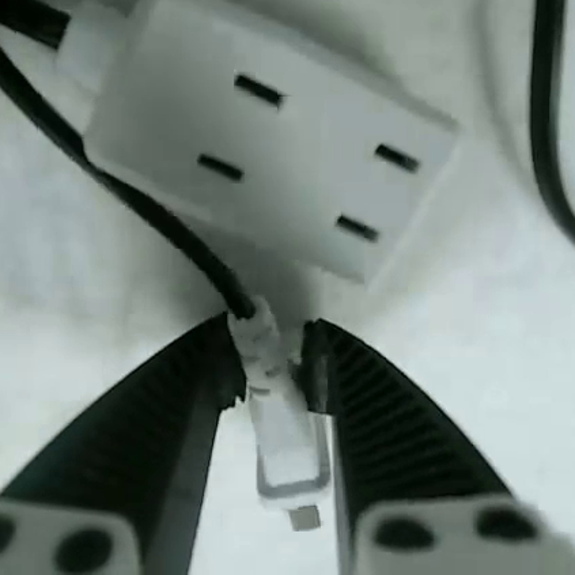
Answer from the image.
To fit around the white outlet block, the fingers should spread 0.032 m.
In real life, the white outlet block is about 0.054 m long.
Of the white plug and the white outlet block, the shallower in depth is the white outlet block.
